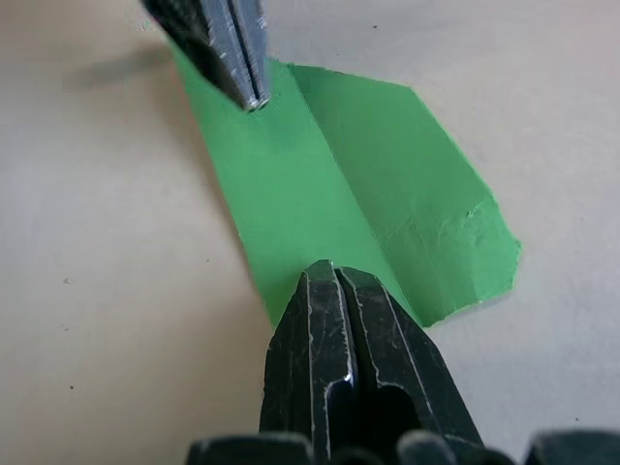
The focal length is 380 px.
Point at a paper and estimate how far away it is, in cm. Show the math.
Location: (343, 173)
Endpoints: (231, 213), (447, 135)
Size in the image = √((447 - 231)² + (213 - 135)²) = 230 px
Actual size ≈ 7.9 cm
Depth = focal length · actual size / size in the image = 380 · 7.9 / 230 = 13.1 cm
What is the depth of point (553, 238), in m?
0.111
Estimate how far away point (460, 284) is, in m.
0.107
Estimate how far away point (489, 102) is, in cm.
13.8
